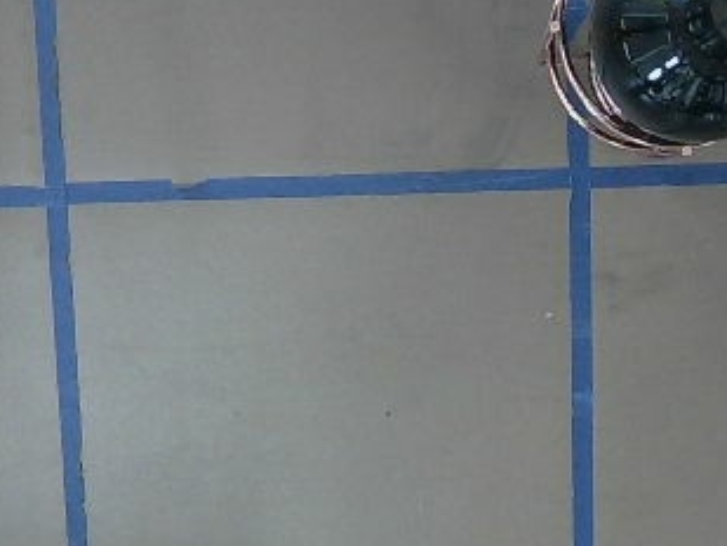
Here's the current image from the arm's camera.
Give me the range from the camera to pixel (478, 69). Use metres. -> 0.499 metres.
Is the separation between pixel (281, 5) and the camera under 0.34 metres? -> nope
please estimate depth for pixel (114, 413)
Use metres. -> Depth: 0.538 metres.
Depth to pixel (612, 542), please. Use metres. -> Pixel (612, 542) sits about 0.515 metres away.
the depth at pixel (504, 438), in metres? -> Somewhere near 0.516 metres.
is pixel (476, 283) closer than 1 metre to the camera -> yep
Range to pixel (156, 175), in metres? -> Its depth is about 0.523 metres.
